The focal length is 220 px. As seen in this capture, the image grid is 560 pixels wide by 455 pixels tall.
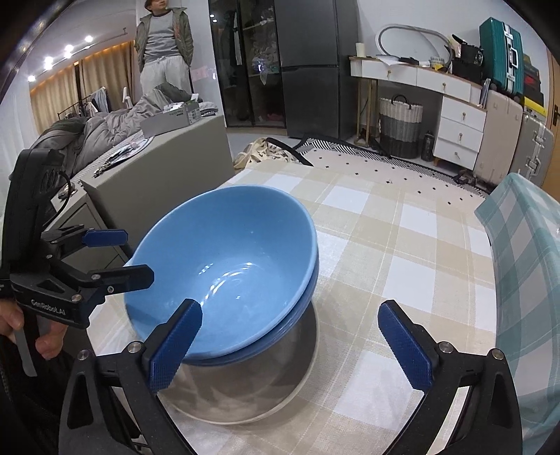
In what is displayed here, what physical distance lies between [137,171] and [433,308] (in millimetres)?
622

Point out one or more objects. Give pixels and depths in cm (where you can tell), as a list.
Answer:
- person (164, 45)
- pale plate (245, 385): 17.3 cm

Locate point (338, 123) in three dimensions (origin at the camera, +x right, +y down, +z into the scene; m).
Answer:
(0.377, -0.921, 1.461)

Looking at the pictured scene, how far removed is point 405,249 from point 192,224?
0.978 ft

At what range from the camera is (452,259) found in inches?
10.75

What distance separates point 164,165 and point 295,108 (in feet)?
4.885

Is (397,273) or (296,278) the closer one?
(296,278)

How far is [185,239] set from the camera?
0.207 m

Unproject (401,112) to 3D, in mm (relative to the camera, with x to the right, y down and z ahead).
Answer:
(784, -906, 1153)

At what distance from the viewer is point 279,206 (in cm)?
19.2

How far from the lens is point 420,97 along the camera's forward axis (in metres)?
1.176

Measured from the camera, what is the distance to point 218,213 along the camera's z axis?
8.60 inches

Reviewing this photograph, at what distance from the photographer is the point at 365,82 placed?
4.487ft

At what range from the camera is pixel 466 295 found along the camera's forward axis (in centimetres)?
22.6

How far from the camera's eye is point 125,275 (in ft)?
0.380

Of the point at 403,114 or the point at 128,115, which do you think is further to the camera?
the point at 403,114

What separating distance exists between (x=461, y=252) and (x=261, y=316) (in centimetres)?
33.7
